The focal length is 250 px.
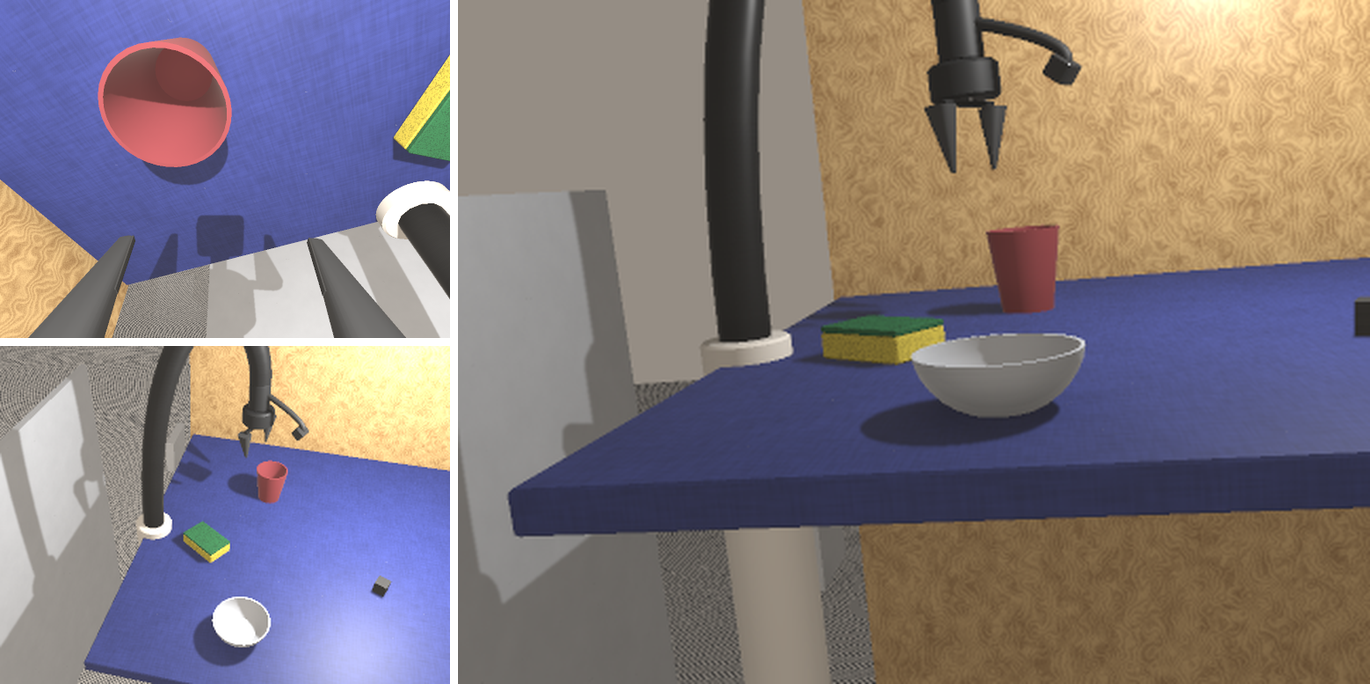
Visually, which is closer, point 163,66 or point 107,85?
point 107,85

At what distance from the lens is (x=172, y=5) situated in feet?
0.68

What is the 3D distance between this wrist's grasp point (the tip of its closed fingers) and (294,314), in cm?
63.2

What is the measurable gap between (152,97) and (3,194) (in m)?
0.25

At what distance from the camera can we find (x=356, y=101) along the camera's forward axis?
10.06 inches

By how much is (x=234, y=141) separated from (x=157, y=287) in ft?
7.24

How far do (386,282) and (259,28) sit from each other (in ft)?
2.17

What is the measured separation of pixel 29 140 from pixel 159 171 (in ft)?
0.47

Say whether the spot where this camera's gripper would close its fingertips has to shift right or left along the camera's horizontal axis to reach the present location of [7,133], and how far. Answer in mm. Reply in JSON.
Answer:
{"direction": "left", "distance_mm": 234}

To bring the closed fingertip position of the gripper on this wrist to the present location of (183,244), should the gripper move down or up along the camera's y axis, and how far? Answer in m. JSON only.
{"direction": "down", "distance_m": 0.079}

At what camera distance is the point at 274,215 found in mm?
351

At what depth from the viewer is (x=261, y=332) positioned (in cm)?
63.7

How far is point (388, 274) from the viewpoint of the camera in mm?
621

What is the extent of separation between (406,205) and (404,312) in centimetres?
39.7

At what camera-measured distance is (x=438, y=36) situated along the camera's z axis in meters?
0.22

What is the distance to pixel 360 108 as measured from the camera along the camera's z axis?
26.0 cm

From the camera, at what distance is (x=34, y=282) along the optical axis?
0.32m

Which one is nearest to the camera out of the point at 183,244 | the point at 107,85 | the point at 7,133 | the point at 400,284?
the point at 107,85

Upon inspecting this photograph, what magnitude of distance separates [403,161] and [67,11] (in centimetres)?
37.1

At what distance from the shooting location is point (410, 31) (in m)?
0.22

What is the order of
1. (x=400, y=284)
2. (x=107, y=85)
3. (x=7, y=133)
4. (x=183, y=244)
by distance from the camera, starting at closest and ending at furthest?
(x=107, y=85) → (x=7, y=133) → (x=183, y=244) → (x=400, y=284)

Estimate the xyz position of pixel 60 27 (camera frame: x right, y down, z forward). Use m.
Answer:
(-0.140, -0.120, 0.216)

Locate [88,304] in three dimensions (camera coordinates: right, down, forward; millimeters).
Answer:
(-50, 50, 94)

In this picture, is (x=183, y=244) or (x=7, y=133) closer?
(x=7, y=133)

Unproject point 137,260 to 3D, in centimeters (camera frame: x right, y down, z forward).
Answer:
(-14.1, 14.7, 41.1)

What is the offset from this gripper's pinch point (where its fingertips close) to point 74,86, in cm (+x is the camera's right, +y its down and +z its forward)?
(-14.4, -11.5, 11.8)
